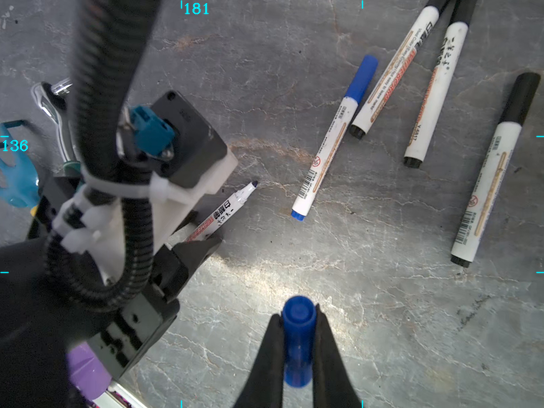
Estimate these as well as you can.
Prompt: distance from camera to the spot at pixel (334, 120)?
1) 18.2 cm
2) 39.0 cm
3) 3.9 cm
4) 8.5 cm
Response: 1) 18.2 cm

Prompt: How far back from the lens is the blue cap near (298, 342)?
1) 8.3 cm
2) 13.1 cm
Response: 1) 8.3 cm

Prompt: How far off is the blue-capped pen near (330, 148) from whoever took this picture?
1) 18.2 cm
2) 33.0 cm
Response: 1) 18.2 cm

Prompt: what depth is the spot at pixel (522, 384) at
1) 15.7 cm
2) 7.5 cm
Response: 1) 15.7 cm

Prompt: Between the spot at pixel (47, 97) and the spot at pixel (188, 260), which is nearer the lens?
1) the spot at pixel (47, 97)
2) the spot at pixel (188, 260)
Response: 2) the spot at pixel (188, 260)

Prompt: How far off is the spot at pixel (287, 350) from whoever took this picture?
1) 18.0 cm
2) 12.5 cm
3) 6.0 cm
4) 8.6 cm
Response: 4) 8.6 cm

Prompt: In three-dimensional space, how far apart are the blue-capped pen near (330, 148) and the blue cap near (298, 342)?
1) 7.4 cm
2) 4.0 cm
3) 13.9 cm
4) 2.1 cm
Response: 3) 13.9 cm

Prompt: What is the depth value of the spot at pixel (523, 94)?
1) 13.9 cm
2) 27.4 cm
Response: 1) 13.9 cm

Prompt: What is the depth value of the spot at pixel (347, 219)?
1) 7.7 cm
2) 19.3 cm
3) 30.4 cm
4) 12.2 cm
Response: 2) 19.3 cm

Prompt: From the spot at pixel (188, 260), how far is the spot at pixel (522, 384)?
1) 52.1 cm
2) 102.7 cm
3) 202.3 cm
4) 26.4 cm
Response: 4) 26.4 cm

